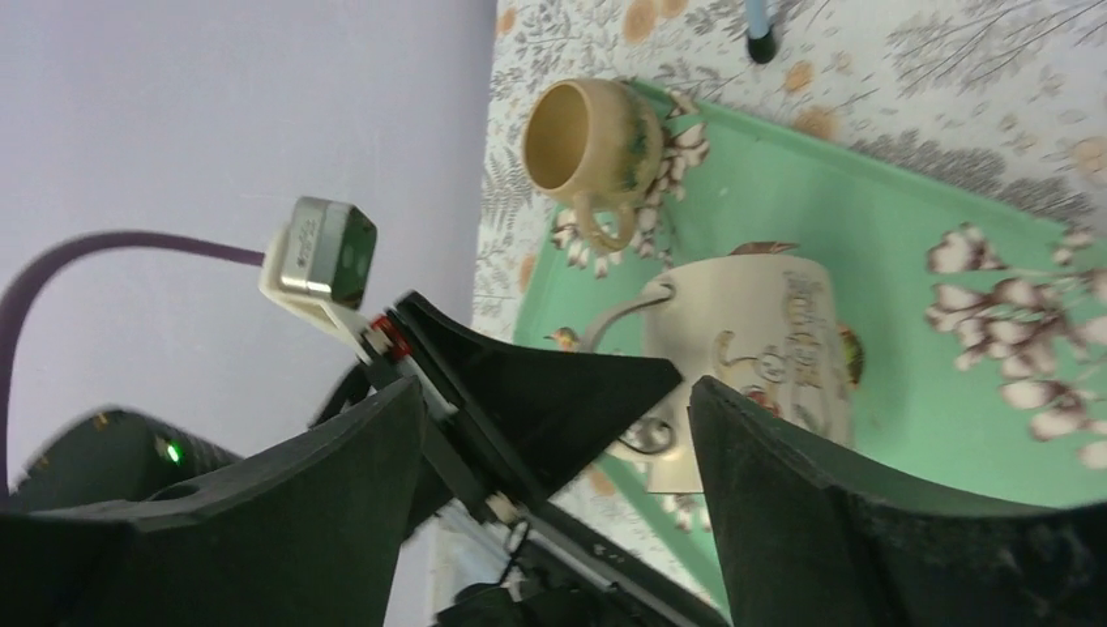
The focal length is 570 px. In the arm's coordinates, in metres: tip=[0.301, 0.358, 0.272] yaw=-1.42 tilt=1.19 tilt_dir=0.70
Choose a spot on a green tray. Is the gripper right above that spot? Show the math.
Green tray: pixel (982, 388)
Where the gripper would land: (938, 361)
Error right in the image ≈ 0.019 m
Error up in the image ≈ -0.013 m
Image right, in the arm's axes = (cos(yaw), sin(yaw)) = (cos(-1.42), sin(-1.42)) = (0.150, -0.989)
Image up, in the arm's axes = (-sin(yaw), cos(yaw)) = (0.989, 0.150)
Move = error right * image right + error up * image up = 0.019 * (0.150, -0.989) + (-0.013) * (0.989, 0.150) = (-0.010, -0.021) m
Goal = tip + move = (0.301, 0.358) + (-0.010, -0.021) = (0.291, 0.337) m
Length of the move = sqrt((-0.010)^2 + (-0.021)^2) = 0.023 m
Lined up (within 0.02 m)? 0.023 >= 0.02, so no
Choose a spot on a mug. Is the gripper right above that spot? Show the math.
Mug: pixel (593, 124)
Where the gripper would land: (938, 361)
Error right in the image ≈ -0.174 m
Error up in the image ≈ 0.164 m
Image right, in the arm's axes = (cos(yaw), sin(yaw)) = (cos(-1.42), sin(-1.42)) = (0.150, -0.989)
Image up, in the arm's axes = (-sin(yaw), cos(yaw)) = (0.989, 0.150)
Move = error right * image right + error up * image up = -0.174 * (0.150, -0.989) + 0.164 * (0.989, 0.150) = (0.136, 0.197) m
Goal = tip + move = (0.301, 0.358) + (0.136, 0.197) = (0.437, 0.555) m
Length of the move = sqrt(0.136^2 + 0.197^2) = 0.239 m
Lined up (within 0.02 m)? 0.239 >= 0.02, so no
